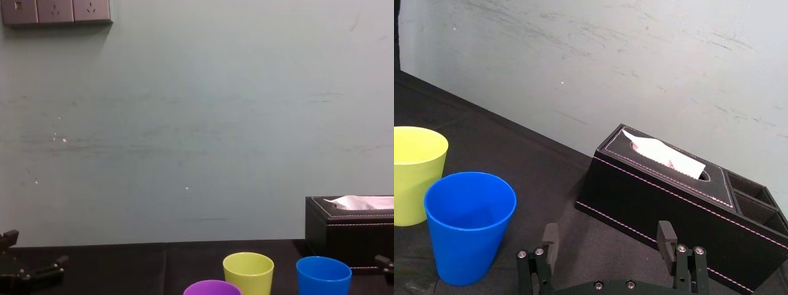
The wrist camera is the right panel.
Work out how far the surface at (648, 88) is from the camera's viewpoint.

about 25.0 inches

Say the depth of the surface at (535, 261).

about 5.7 inches

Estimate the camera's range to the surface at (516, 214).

about 11.6 inches

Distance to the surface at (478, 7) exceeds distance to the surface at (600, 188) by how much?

about 16.5 inches

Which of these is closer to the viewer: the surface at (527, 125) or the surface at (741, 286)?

the surface at (741, 286)

